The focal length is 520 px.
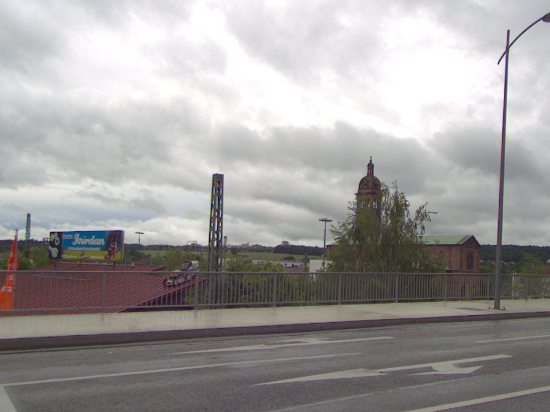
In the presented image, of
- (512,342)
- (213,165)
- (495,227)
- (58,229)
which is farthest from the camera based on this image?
(58,229)

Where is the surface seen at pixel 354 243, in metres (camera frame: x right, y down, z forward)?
(4.63, 2.08, 30.52)

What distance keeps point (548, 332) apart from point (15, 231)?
2174 centimetres

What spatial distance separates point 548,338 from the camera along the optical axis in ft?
26.9

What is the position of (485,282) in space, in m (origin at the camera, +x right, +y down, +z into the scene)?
(8.10, 2.87, 20.30)

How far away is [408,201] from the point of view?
1070 inches

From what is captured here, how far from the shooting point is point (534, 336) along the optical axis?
845cm

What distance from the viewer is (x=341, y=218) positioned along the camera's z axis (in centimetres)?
3006

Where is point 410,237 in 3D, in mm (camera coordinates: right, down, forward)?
(7084, 1592, 27670)

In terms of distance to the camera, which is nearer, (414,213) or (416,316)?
(416,316)

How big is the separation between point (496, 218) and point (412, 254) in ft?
37.0

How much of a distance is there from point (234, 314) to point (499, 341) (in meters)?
5.09

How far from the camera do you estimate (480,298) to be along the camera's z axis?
17749mm

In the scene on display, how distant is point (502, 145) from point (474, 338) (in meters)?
11.0

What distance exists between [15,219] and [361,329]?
65.0 ft

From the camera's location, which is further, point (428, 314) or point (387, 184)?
point (387, 184)

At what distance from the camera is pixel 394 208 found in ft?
89.8

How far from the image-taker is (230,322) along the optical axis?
878 cm

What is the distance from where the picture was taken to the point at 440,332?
8.39 m

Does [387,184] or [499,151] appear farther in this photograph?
[387,184]

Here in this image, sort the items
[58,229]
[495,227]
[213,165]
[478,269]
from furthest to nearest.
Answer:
[58,229]
[213,165]
[478,269]
[495,227]

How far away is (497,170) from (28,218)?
69.1 m

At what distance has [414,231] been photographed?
1064 inches
